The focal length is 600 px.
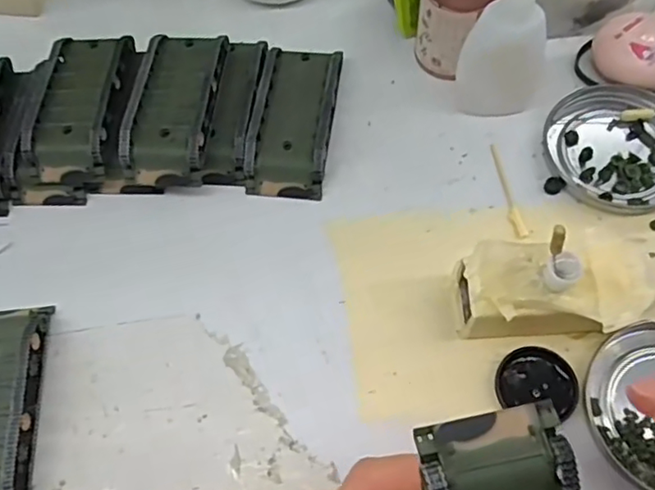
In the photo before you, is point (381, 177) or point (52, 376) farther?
point (381, 177)

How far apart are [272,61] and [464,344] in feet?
0.647

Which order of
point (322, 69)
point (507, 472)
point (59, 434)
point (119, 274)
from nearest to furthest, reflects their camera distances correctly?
1. point (507, 472)
2. point (59, 434)
3. point (119, 274)
4. point (322, 69)

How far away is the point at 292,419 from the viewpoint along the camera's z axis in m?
0.279

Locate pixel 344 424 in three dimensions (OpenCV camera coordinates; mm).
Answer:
(8, 83, 276)

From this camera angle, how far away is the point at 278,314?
302 millimetres

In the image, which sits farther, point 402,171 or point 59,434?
point 402,171

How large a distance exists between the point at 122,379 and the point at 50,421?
0.037 meters

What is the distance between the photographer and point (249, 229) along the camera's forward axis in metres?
0.324

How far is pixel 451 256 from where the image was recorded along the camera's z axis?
1.008 ft

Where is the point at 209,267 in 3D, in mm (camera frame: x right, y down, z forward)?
(-62, 12, 316)

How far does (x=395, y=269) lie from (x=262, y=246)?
2.82 inches

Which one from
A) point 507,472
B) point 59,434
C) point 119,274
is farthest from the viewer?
point 119,274

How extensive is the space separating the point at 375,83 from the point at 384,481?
0.244 meters

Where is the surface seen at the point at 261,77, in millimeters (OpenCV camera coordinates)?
(-38, -98, 349)

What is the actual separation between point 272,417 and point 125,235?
0.423ft

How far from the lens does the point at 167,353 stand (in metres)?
0.296

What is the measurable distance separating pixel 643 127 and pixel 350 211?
17.2 cm

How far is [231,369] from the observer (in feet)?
0.955

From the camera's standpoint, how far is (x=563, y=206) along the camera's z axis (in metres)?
0.317

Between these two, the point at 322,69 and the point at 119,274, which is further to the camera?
the point at 322,69

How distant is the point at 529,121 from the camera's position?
1.120ft

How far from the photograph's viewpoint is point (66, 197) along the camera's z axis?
1.108 ft
